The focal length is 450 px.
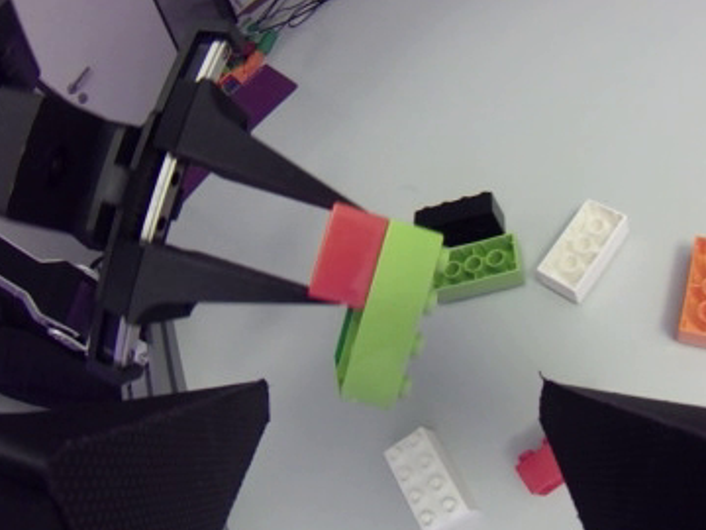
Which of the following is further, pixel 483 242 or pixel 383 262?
pixel 483 242

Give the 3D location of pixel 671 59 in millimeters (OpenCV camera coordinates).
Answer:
(283, -193, 300)

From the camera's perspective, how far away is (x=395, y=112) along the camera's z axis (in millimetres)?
486

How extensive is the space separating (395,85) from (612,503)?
1.729ft

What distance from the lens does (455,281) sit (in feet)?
0.997

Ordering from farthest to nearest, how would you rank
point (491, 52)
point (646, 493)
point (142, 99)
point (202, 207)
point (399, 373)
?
1. point (142, 99)
2. point (202, 207)
3. point (491, 52)
4. point (399, 373)
5. point (646, 493)

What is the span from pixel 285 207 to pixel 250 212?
68 mm

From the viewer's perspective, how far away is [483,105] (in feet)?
1.340

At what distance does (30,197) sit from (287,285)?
0.103m

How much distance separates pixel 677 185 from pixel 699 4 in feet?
0.886

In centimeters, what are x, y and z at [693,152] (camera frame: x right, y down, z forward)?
(24.7, -8.7, 25.2)

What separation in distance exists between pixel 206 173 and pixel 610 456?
2.403 ft

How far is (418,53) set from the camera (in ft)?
1.748

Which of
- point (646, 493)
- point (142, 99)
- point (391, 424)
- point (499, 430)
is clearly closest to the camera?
point (646, 493)

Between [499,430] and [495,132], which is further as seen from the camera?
[495,132]

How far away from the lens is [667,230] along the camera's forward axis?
241 millimetres

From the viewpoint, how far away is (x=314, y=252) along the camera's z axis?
438mm

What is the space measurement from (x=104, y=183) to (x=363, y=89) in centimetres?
46.7

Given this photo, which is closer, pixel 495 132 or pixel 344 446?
pixel 344 446

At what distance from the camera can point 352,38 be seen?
0.686 metres

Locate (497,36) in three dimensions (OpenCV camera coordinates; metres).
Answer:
(0.163, -0.273, 0.461)

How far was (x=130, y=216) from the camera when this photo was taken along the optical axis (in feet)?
0.539

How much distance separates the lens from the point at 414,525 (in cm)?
24.7
